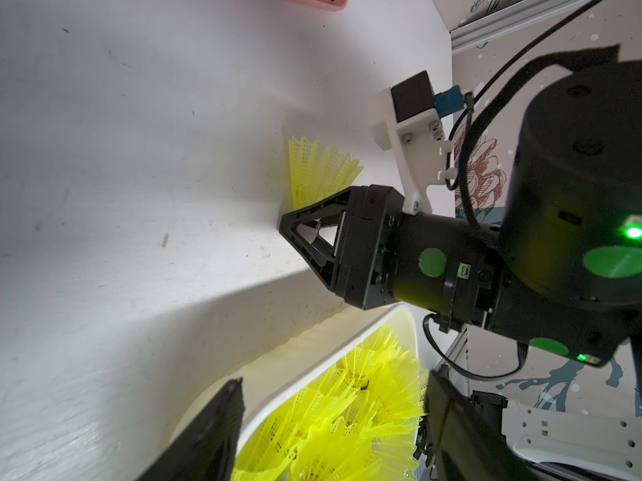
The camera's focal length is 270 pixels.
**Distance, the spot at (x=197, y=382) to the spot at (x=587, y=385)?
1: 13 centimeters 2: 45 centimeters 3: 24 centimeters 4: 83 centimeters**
4

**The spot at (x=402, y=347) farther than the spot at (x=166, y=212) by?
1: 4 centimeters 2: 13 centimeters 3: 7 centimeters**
2

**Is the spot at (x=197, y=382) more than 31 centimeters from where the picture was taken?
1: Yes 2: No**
2

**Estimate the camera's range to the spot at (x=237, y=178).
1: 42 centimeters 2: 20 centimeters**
2

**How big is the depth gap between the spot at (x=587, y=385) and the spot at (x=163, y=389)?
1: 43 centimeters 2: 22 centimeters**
1

